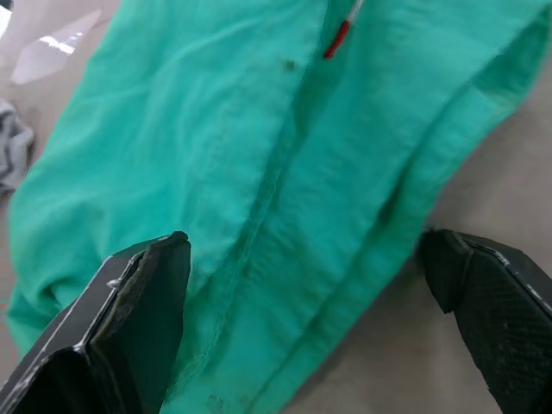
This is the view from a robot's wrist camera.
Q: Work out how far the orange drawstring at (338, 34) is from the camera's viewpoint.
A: 10.0 centimeters
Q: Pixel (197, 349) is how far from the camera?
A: 10.8 centimeters
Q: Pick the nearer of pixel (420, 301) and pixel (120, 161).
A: pixel (420, 301)
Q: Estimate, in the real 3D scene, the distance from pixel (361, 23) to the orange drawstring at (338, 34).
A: 0.7 centimeters
